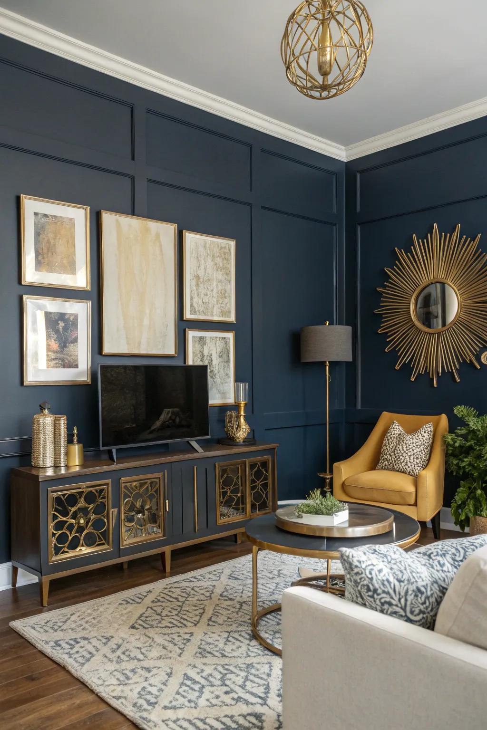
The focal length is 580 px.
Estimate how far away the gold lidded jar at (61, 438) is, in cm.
329.3
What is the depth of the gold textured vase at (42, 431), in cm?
324.6
